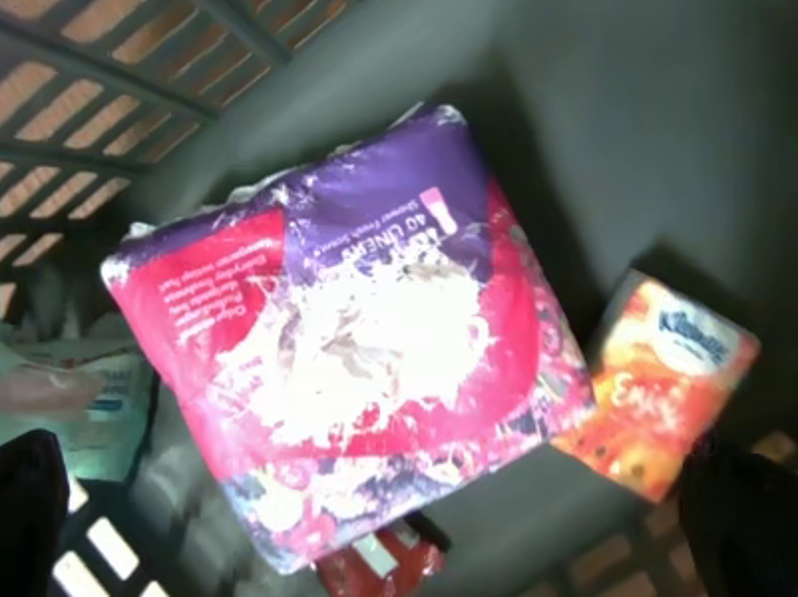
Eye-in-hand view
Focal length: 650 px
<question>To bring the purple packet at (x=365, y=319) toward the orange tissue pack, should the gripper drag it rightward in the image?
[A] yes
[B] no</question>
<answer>[A] yes</answer>
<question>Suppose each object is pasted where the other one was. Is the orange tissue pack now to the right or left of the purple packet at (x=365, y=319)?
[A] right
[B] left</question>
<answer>[B] left</answer>
